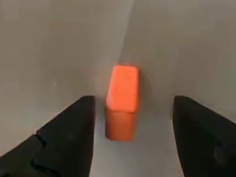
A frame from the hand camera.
the small orange block at (121, 102) estimated length (centimetres) = 2.5
the small orange block at (121, 102) measured width (centimetres) = 1.1
measured depth of the small orange block at (121, 102) (centimetres) = 9.9
